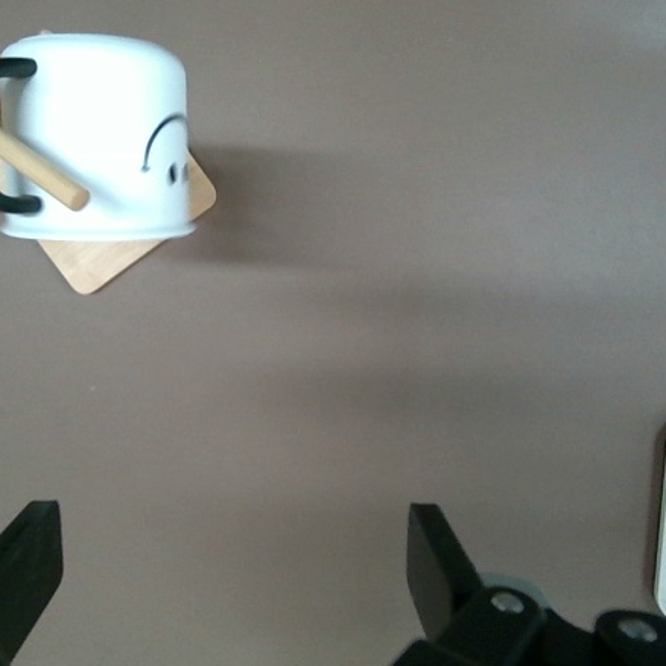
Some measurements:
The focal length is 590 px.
| lateral gap from the jaws to the cup | 0.06m to the left |
| fingertip approach offset of the cup | 0.09m |
| Cam-frame gripper up/down to face the cup | Up |
